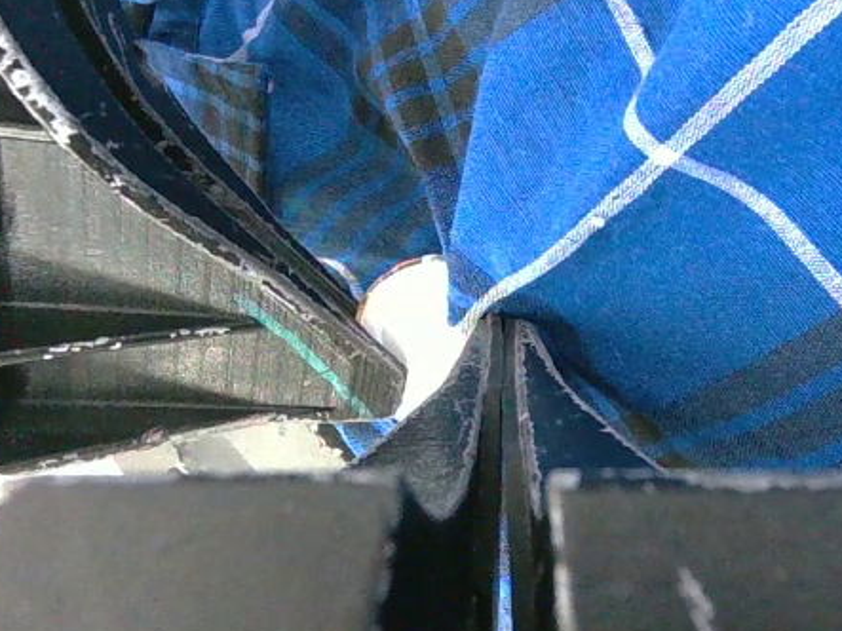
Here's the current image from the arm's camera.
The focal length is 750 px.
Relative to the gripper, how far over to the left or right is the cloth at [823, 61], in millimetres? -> 41 mm right
